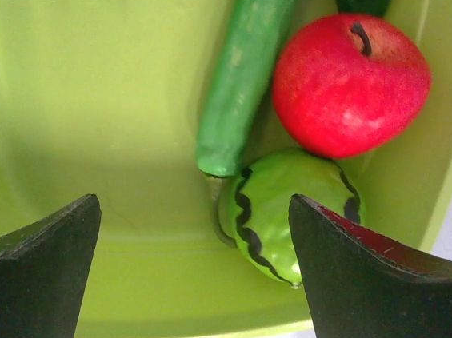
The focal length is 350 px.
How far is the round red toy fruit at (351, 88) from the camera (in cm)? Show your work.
Real size ≈ 7.2 cm
Opposite edges: (296, 33), (397, 134)
Size in the image = √((397 − 296)² + (134 − 33)²) = 143 px
Distance = focal length × real size / size in the image = 350 × 7.2 / 143 = 17.6 cm
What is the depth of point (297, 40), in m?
0.178
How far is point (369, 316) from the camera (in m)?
0.082
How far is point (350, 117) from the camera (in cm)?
16.5
